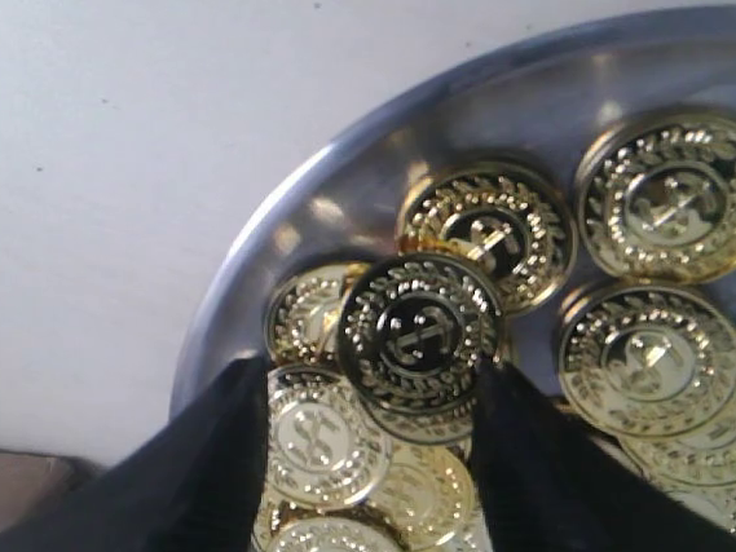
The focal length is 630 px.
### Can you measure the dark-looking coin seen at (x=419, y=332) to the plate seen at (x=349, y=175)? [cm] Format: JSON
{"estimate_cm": 3.3}

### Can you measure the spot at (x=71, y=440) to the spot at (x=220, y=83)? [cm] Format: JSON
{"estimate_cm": 10.5}

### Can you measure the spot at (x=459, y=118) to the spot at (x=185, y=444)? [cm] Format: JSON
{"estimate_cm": 7.0}

